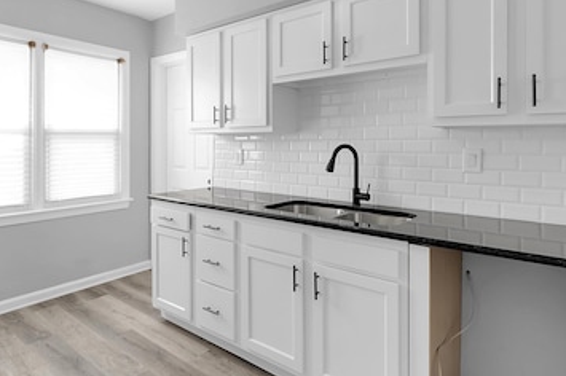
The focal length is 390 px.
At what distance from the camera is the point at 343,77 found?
242cm

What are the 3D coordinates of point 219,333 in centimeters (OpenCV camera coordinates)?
(-42, 90, 260)

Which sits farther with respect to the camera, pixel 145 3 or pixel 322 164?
pixel 145 3

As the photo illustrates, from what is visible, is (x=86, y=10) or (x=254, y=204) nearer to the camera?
(x=254, y=204)

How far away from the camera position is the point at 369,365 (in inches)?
77.9

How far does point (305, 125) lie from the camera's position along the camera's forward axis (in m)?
2.84

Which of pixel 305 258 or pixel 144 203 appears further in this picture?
pixel 144 203

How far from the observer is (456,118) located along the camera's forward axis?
1899mm

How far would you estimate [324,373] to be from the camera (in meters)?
2.15

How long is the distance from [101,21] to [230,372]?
3269 mm

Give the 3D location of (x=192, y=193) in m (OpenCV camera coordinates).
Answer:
(-0.75, 0.02, 3.11)

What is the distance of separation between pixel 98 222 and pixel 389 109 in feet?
9.66

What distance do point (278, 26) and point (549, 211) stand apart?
5.96 ft

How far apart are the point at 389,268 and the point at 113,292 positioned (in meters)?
2.75

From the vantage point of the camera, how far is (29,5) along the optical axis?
2953mm

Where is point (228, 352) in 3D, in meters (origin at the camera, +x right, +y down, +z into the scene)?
(-0.37, 1.03, 2.67)

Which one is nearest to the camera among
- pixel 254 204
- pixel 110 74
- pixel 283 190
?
pixel 254 204

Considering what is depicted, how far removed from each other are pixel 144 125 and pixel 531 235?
356 centimetres

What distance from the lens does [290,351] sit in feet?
7.38

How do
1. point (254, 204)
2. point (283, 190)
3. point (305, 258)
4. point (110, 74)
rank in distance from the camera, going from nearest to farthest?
point (305, 258), point (254, 204), point (283, 190), point (110, 74)

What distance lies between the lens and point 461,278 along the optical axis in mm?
2230

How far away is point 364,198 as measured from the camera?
2.43 m

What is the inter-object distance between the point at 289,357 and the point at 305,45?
5.93 feet
